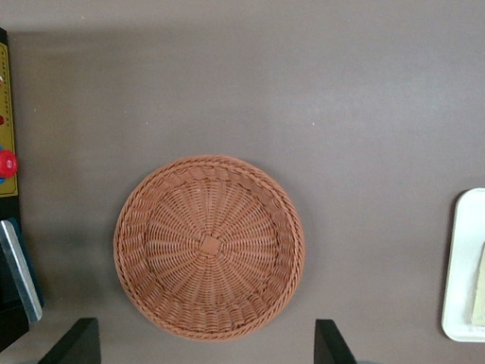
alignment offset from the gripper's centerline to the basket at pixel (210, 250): Left by 1.1 in and down by 3.5 in.
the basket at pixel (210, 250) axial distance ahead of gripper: 16.8 in.
